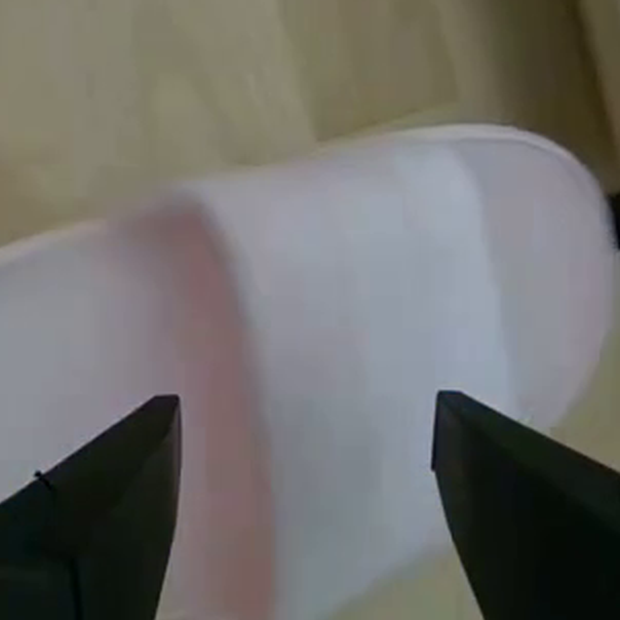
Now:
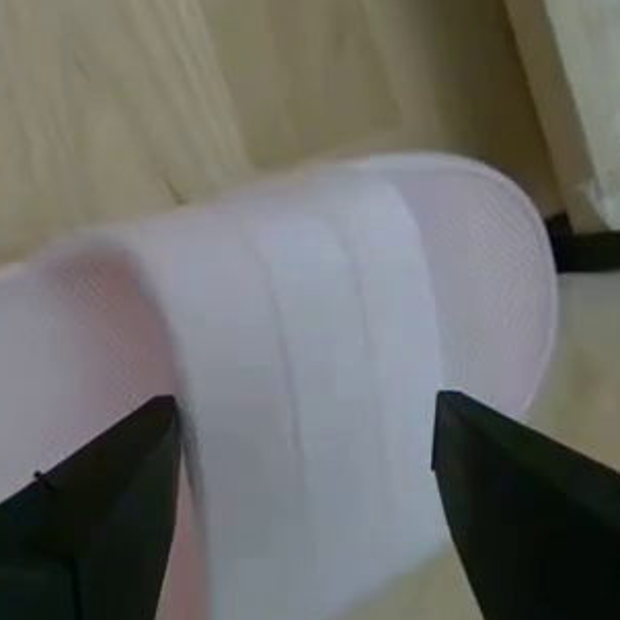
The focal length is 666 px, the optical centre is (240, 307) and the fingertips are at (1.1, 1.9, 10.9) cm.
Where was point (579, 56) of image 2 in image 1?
out of view
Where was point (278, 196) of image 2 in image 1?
[348, 163]
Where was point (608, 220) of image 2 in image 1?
out of view
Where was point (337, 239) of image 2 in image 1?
[404, 210]
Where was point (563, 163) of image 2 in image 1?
out of view
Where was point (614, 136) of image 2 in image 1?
out of view
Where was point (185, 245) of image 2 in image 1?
[261, 207]
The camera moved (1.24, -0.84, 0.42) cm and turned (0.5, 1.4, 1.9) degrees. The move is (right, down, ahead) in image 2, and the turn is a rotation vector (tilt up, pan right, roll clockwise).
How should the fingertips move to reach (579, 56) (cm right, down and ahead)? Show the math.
Same point in image 1: out of view, so can't triangulate
Depth by eye ≈ 16.5 cm
Right of the camera = (x - centre x) * depth / focal length = (579 - 240) * 16.5 / 666 = 8.4 cm
Down from the camera = (y - centre y) * depth / focal length = (56 - 307) * 16.5 / 666 = -6.2 cm
From the fingertips = (right, down, depth) - fingertips = (8.4, -6.2, 16.5) - (1.1, 1.9, 10.9) = (7.3, -8.1, 5.6) cm
Between the fingers? no
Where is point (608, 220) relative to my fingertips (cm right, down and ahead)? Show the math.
Same point in image 1: out of view, so can't triangulate
Depth by eye ≈ 16.8 cm
Right of the camera = (x - centre x) * depth / focal length = (608 - 240) * 16.8 / 666 = 9.3 cm
Down from the camera = (y - centre y) * depth / focal length = (220 - 307) * 16.8 / 666 = -2.2 cm
From the fingertips = (right, down, depth) - fingertips = (9.3, -2.2, 16.8) - (1.1, 1.9, 10.9) = (8.2, -4.1, 5.9) cm
Between the fingers? no
